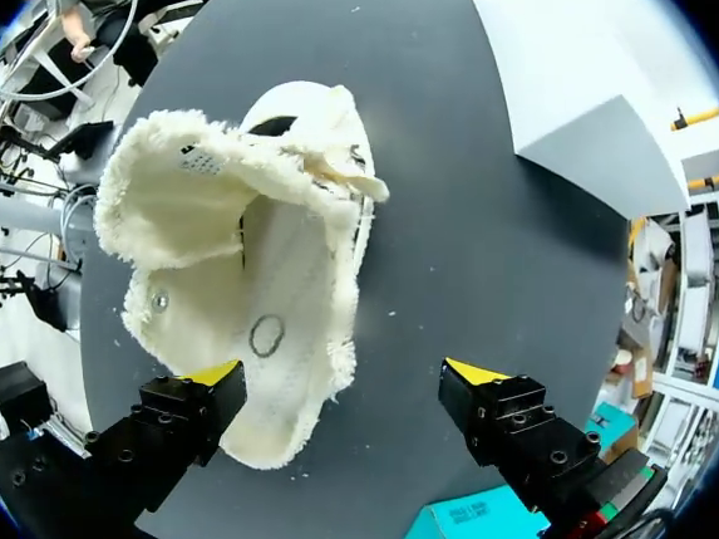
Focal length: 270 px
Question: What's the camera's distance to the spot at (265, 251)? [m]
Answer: The spot at (265, 251) sits about 0.172 m away.

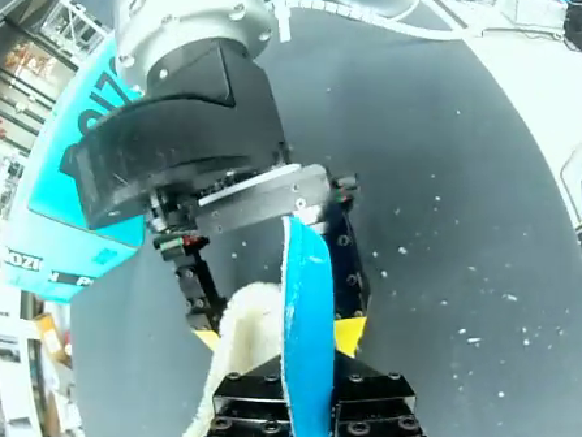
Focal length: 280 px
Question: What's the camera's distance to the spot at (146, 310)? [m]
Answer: The spot at (146, 310) sits about 0.259 m away.

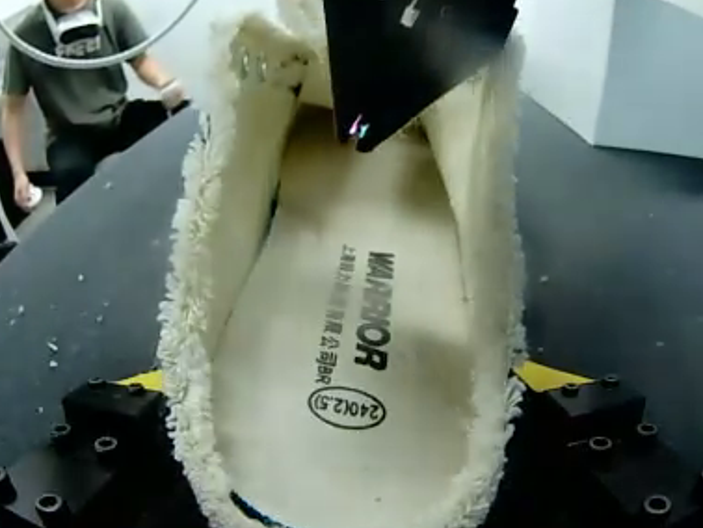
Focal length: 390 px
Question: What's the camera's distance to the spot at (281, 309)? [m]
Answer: The spot at (281, 309) sits about 0.108 m away.

